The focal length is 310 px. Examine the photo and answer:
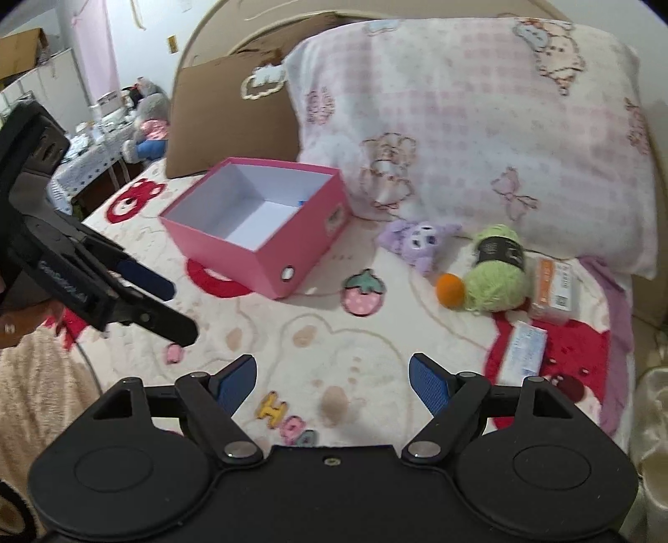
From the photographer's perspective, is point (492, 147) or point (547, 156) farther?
point (492, 147)

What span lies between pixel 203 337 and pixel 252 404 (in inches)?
5.71

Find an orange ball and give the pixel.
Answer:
[450,290]

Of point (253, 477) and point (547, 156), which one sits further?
point (547, 156)

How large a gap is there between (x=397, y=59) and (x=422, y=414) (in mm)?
522

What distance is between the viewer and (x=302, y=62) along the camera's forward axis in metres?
0.498

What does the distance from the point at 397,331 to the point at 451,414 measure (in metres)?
0.319

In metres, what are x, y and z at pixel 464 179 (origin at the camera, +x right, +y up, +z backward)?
(0.197, 0.164, -0.416)

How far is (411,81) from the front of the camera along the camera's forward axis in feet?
1.336

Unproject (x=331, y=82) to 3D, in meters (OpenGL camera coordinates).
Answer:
(0.000, 0.369, -0.471)

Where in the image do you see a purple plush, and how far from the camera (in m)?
(417, 244), 0.427 m

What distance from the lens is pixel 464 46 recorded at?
33.7cm

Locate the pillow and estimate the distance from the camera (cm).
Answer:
(479, 125), 37.8 cm

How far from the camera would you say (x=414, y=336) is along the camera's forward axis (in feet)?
1.219

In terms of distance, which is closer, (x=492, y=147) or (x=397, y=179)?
(x=492, y=147)

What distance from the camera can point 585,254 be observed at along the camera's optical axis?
13.56 inches

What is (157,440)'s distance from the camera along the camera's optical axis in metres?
0.055

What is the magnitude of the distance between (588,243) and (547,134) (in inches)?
6.52

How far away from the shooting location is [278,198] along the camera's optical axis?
0.610 meters

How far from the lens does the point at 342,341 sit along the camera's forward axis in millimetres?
391
